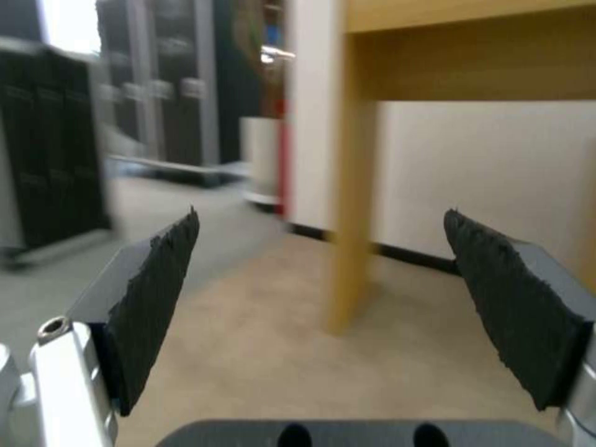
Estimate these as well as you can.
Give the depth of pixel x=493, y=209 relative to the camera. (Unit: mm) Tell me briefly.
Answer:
About 1072 mm from the camera.
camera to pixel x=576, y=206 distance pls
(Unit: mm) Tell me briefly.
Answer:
Approximately 967 mm.
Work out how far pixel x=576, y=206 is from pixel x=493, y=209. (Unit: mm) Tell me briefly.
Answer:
I get 226 mm.
